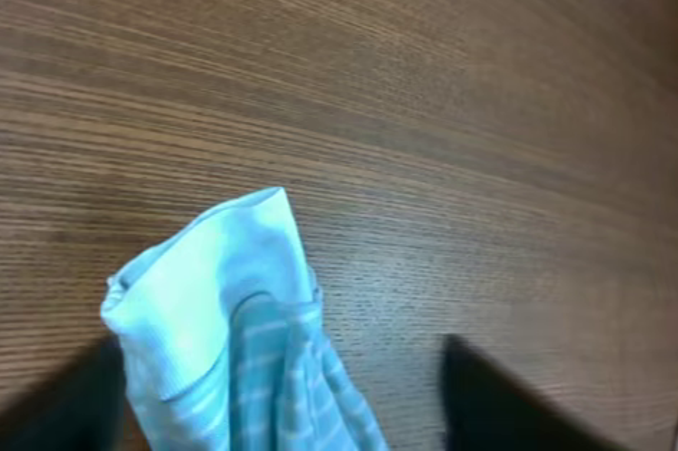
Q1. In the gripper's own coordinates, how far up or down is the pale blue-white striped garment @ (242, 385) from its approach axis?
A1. 42 mm down.

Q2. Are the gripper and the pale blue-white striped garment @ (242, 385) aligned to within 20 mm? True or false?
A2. False.

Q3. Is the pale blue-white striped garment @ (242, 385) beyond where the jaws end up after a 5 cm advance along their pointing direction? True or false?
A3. False.

